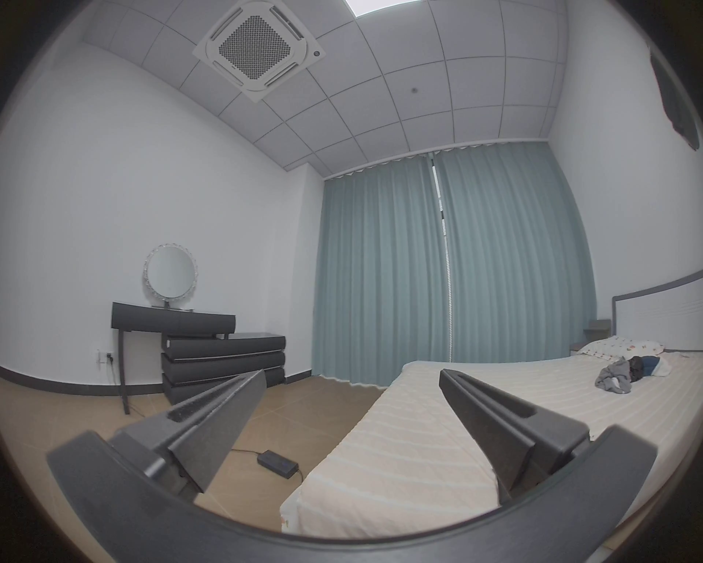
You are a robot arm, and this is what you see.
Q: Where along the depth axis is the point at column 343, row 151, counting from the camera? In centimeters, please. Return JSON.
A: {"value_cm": 227.3}
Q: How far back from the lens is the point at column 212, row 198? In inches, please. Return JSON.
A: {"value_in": 63.7}
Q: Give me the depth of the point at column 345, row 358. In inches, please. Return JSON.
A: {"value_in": 85.9}
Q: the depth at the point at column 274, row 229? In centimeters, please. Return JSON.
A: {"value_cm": 242.5}
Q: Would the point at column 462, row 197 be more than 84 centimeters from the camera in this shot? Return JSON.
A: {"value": true}
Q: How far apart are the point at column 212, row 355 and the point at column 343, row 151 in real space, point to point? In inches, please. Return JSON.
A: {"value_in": 109.2}
